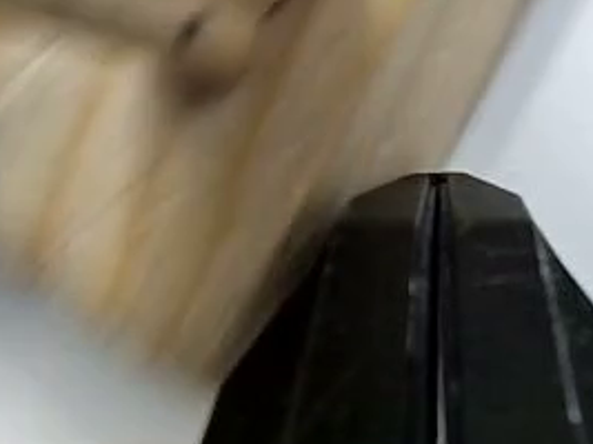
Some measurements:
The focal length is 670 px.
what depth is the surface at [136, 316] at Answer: 90 millimeters from the camera.
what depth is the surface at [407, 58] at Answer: 81 millimeters from the camera.
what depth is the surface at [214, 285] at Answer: 85 millimeters from the camera.
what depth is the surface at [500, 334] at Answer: 62 millimeters from the camera.
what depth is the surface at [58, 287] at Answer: 96 millimeters from the camera.
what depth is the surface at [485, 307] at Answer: 65 millimeters from the camera.
